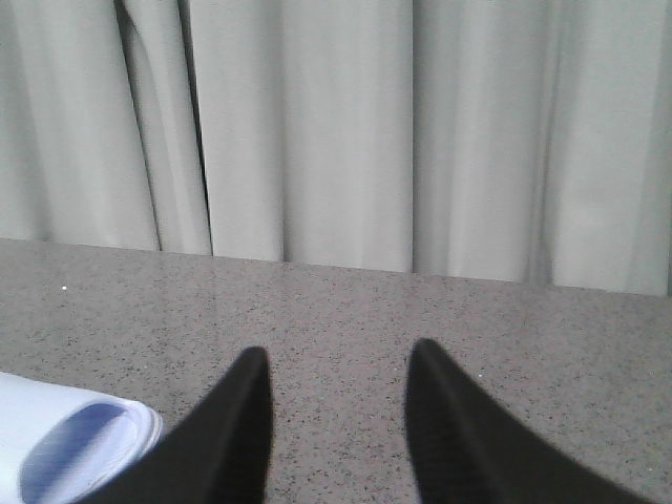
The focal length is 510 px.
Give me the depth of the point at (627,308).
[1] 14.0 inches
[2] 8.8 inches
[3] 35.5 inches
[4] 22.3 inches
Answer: 4
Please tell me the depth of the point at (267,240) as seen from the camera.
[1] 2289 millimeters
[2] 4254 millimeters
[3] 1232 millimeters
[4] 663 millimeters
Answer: 4
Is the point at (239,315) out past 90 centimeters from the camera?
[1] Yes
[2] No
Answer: 2
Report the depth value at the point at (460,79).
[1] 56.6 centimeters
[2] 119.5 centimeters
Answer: 1
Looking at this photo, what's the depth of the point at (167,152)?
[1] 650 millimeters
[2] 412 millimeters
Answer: 1
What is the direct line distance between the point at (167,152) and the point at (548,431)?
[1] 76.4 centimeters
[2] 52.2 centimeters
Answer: 2
